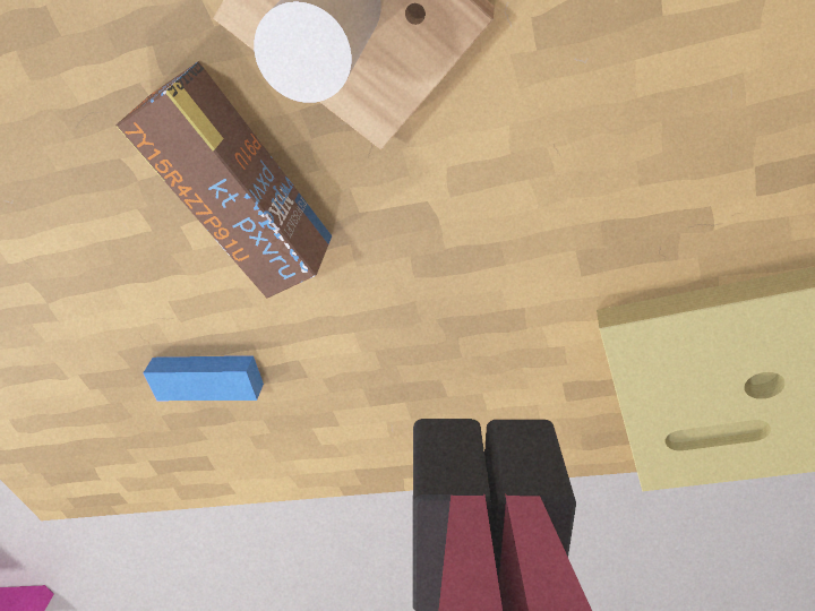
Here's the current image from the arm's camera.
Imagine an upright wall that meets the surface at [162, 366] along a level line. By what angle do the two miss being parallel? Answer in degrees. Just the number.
0

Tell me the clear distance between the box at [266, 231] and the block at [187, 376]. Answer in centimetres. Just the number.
8

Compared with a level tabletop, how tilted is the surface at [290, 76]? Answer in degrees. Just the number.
0

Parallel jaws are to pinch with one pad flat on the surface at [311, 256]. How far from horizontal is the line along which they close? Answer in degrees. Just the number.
0

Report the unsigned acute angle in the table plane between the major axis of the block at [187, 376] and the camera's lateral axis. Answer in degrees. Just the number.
8

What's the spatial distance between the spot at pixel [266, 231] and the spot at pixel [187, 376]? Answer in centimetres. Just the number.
14

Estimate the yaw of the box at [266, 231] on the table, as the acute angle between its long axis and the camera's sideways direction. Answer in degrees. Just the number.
58

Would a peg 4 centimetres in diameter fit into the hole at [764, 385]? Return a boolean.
false

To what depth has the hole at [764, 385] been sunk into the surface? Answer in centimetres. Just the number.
1

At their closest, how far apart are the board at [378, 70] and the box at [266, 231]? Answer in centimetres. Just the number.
3

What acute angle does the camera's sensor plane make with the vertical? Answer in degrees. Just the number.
51

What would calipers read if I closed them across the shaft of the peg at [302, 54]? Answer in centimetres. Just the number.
3

